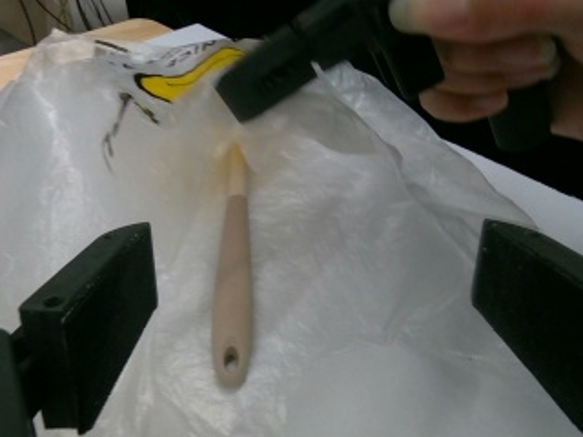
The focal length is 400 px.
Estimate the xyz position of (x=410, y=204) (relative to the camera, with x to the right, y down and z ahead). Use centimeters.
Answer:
(9.6, -1.1, 32.5)

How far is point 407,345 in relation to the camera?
0.237 metres

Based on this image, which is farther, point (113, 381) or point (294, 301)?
point (294, 301)

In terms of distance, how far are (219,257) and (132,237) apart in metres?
0.172

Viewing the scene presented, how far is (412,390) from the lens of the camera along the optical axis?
0.718 ft

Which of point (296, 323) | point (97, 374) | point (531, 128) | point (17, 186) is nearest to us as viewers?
point (97, 374)

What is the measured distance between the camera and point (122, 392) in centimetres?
19.2

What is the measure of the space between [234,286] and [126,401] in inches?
3.26

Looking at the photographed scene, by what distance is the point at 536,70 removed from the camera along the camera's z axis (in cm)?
16.3

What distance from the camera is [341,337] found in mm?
234

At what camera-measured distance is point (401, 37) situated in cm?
14.7

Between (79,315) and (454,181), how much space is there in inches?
13.62

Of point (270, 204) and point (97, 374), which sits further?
point (270, 204)

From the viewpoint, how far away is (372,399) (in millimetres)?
211

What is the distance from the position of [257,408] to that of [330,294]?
0.084 m

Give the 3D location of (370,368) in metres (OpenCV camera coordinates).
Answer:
(0.044, 0.084, 0.223)

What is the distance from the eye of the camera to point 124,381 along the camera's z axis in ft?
0.643

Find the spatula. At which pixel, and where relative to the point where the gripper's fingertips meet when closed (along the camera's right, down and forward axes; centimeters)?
(234, 274), offset (-4.0, 2.7, 13.1)
